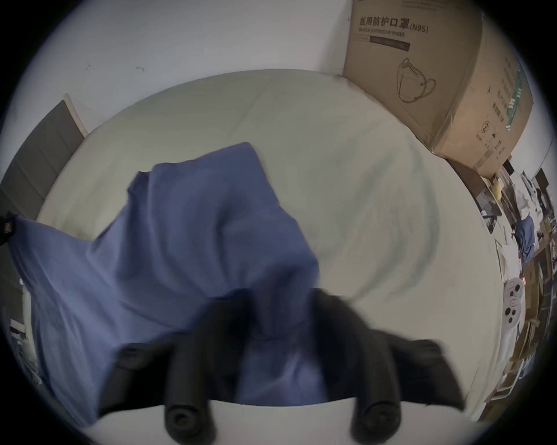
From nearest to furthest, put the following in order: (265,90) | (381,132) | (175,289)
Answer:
(175,289) < (381,132) < (265,90)

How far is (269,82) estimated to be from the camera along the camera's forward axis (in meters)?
0.346

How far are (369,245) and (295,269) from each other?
0.224ft

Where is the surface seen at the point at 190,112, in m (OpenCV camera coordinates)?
(-0.175, -0.219, 0.250)

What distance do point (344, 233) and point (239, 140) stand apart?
166mm

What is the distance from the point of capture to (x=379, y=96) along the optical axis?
350 mm

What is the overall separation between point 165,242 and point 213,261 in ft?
0.157

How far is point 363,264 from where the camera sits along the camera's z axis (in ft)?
0.387

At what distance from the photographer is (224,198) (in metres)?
0.137

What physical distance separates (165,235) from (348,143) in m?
0.239

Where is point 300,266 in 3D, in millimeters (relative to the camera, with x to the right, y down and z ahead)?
(16, 31, 114)

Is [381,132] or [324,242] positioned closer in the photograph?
[324,242]

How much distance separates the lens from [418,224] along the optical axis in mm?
137

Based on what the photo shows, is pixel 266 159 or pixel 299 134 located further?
pixel 299 134

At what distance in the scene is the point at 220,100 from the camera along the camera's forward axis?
271 millimetres

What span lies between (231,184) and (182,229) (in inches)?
2.33

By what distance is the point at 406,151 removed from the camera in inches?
8.15

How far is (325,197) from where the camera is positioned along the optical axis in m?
0.148

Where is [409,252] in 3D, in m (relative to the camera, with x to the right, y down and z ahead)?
(0.124, 0.028, 0.122)

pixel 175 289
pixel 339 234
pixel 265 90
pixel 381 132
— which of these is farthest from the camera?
pixel 265 90

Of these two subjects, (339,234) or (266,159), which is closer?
(339,234)

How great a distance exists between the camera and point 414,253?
122mm

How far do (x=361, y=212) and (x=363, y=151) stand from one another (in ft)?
0.341
